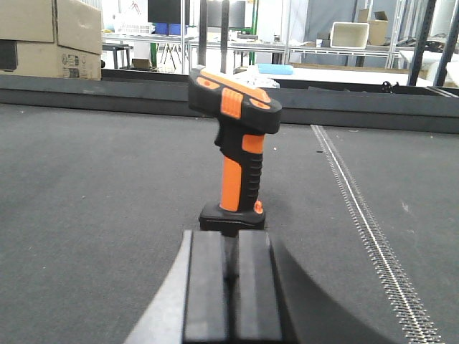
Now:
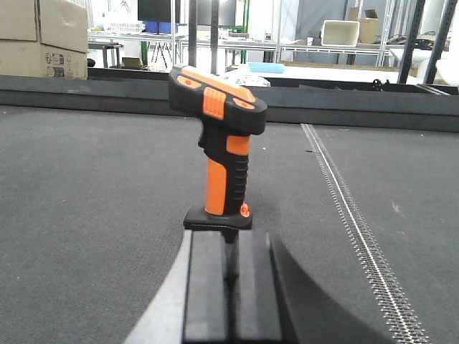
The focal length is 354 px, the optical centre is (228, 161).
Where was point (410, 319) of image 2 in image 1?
[419, 313]
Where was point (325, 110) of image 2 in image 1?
[336, 111]
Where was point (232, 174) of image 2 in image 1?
[247, 172]
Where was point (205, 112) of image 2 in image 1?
[223, 111]
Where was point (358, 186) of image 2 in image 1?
[369, 186]
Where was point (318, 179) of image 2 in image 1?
[328, 179]
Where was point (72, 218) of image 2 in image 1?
[92, 213]
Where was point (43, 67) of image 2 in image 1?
[59, 68]
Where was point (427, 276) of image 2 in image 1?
[436, 273]
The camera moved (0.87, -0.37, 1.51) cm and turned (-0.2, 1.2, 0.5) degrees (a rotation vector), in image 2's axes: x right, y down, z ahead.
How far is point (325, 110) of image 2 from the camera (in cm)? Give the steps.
Match in image 1: (336, 111)
Lens distortion: small
Corrected for the turn = (336, 111) rotated by (0.2, -1.2, -0.5) degrees = (328, 109)
Parallax in x = 328 - 325 = 3 px, too small to triangulate
Depth ≈ 88.6 cm
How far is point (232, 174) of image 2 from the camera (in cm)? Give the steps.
Match in image 1: (247, 172)
Lens distortion: small
Corrected for the turn = (247, 172) rotated by (0.2, -1.2, -0.5) degrees = (240, 171)
Parallax in x = 240 - 232 = 8 px, too small to triangulate
Depth ≈ 38.7 cm
